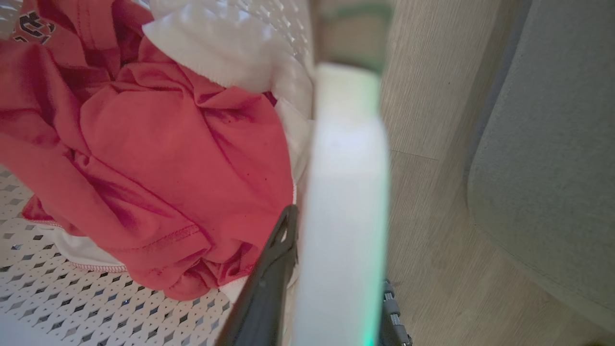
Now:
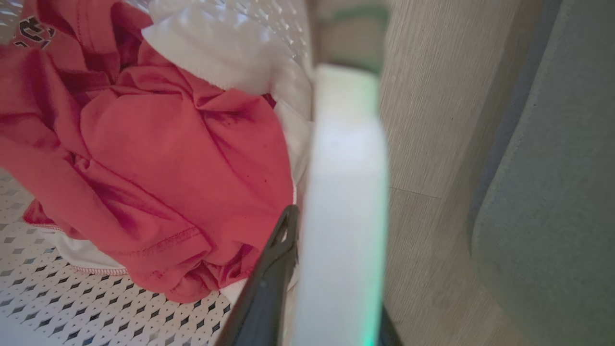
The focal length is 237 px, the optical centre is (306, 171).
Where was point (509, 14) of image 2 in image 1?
out of view
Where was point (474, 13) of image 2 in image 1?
out of view
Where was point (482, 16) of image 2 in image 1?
out of view
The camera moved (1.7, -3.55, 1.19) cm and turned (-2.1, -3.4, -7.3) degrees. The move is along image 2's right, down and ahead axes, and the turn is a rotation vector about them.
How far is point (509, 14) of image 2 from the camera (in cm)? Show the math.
In image 1: out of view, so can't triangulate
Depth by eye ~ 30.7 cm
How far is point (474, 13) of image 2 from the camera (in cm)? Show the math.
In image 1: out of view, so can't triangulate
Depth by eye ~ 31.5 cm
